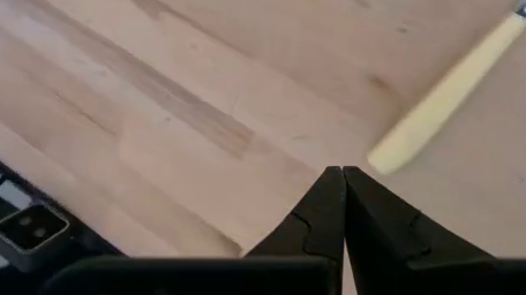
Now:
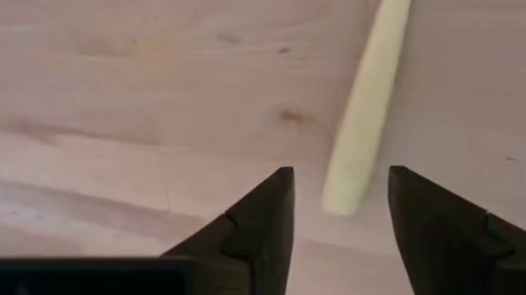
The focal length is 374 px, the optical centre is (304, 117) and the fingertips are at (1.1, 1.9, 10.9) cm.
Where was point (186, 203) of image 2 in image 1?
[248, 115]
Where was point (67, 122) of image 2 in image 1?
[180, 7]
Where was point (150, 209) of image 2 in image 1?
[212, 106]
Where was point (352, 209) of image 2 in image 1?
[389, 170]
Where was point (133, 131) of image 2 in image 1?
[236, 39]
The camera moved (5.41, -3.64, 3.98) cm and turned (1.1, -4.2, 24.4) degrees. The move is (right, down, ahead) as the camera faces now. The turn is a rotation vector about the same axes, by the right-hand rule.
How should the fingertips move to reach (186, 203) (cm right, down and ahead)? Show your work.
Match in image 1: (248, 115)
Lens distortion: small
Without the rotation = (248, 115) rotated by (-1.1, 4.2, -24.4) degrees = (281, 139)
Shift in x = 281 - 186 = 95 px
Pixels from centre = 281 - 304 = -23 px
Depth = (focal length * move right - pixels from centre * move ahead) / shift = (374 * 5.41 - (-23) * 3.98) / 95 = (2023.34 - (-91.54)) / 95 = 2114.88 / 95 = 22.3 cm
Right of the camera = (x - centre x) * depth / focal length = (186 - 304) * 22.3 / 374 = -7.0 cm
Down from the camera = (y - centre y) * depth / focal length = (203 - 117) * 22.3 / 374 = 5.1 cm
From the fingertips = (right, down, depth) - fingertips = (-7.0, 5.1, 22.3) - (1.1, 1.9, 10.9) = (-8.1, 3.2, 11.4) cm
Between the fingers? no
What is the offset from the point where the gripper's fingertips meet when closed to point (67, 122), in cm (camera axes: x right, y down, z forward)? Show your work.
Match in image 1: (180, 7)
Lens distortion: small
Without the rotation = (180, 7) rotated by (-1.1, 4.2, -24.4) degrees = (178, 71)
Shift in x = 178 - 67 = 111 px
Pixels from centre = 178 - 304 = -126 px
Depth = (focal length * move right - pixels from centre * move ahead) / shift = (374 * 5.41 - (-126) * 3.98) / 111 = (2023.34 - (-501.48)) / 111 = 2524.82 / 111 = 22.7 cm
Right of the camera = (x - centre x) * depth / focal length = (67 - 304) * 22.7 / 374 = -14.4 cm
Down from the camera = (y - centre y) * depth / focal length = (122 - 117) * 22.7 / 374 = 0.3 cm
From the fingertips = (right, down, depth) - fingertips = (-14.4, 0.3, 22.7) - (1.1, 1.9, 10.9) = (-15.5, -1.6, 11.8) cm
Between the fingers? no
